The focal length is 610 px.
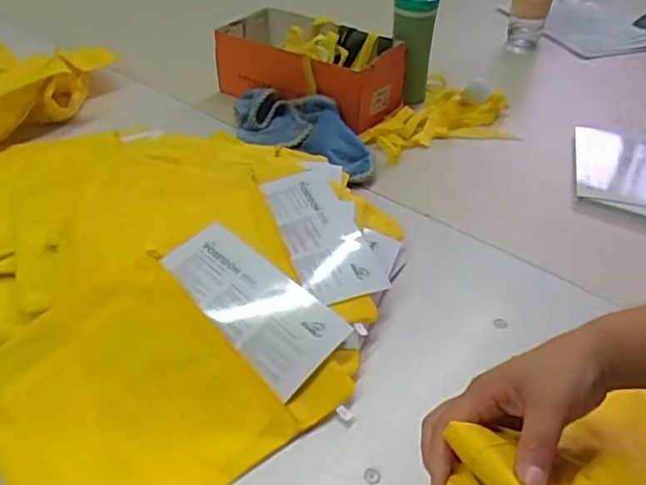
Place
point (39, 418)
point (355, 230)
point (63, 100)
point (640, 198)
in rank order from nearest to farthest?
point (39, 418)
point (355, 230)
point (640, 198)
point (63, 100)

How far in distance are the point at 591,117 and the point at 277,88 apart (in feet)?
1.850

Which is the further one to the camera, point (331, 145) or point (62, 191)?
point (331, 145)

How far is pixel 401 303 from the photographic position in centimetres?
69.6

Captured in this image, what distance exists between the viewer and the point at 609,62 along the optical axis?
1401mm

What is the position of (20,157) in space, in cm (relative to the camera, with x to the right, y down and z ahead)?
(-44.8, -12.5, 88.7)

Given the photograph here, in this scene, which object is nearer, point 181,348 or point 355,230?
point 181,348

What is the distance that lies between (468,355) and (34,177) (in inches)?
24.10

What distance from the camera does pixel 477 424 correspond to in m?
0.394

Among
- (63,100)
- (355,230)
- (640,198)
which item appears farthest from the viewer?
(63,100)

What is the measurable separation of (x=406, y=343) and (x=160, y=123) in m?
0.627

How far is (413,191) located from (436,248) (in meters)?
0.135

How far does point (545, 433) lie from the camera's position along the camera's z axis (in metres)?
0.366

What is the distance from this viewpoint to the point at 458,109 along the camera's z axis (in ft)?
3.544

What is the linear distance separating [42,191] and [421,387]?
0.537 m

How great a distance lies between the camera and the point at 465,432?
38.2cm

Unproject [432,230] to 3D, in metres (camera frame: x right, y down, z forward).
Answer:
(0.143, -0.016, 0.799)

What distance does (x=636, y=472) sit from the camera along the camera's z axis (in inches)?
16.40

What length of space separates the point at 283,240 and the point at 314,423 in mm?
216

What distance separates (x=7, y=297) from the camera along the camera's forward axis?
0.653m

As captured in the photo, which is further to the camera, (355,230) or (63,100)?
(63,100)

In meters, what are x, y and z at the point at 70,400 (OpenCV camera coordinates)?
(-0.240, 0.150, 0.570)

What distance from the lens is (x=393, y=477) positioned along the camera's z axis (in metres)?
0.534
